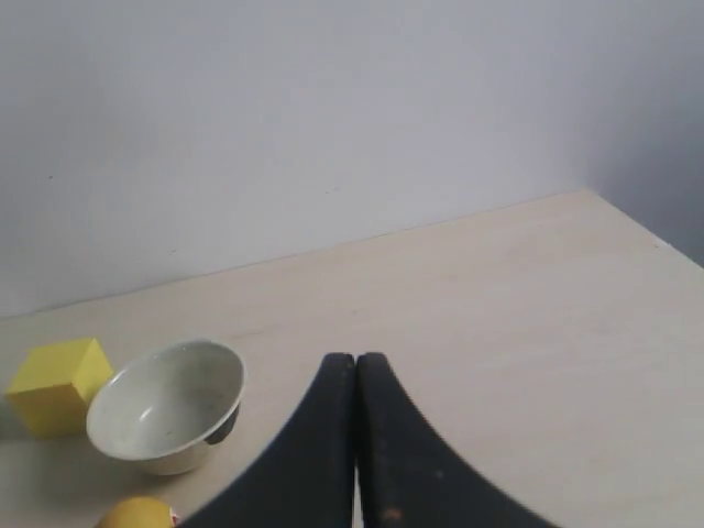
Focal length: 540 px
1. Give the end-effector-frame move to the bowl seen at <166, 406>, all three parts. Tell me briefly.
You'd move 0.160 m left, 0.230 m down and 0.303 m forward.
